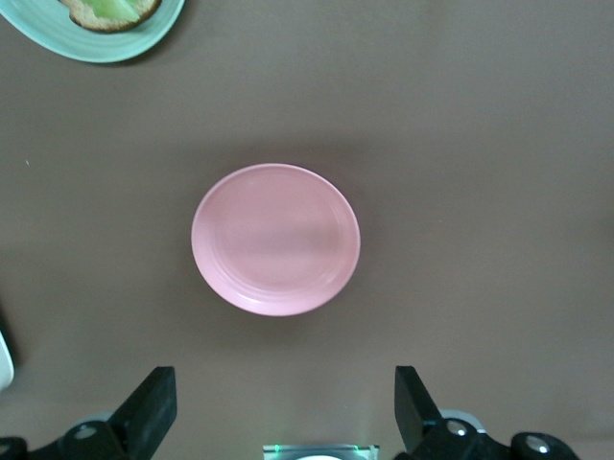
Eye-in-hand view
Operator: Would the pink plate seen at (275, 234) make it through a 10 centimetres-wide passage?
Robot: no
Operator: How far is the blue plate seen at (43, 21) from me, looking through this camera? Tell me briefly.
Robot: The blue plate seen at (43, 21) is at a depth of 35.1 centimetres.
